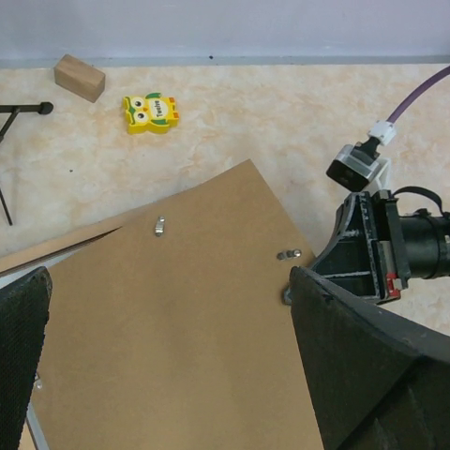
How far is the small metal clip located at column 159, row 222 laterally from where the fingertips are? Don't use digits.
left one centimetre
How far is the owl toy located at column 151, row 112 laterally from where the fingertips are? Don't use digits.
left three centimetres
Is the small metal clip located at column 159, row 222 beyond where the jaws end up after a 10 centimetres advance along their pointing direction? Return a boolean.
true
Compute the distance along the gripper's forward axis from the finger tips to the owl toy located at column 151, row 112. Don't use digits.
thirty-eight centimetres
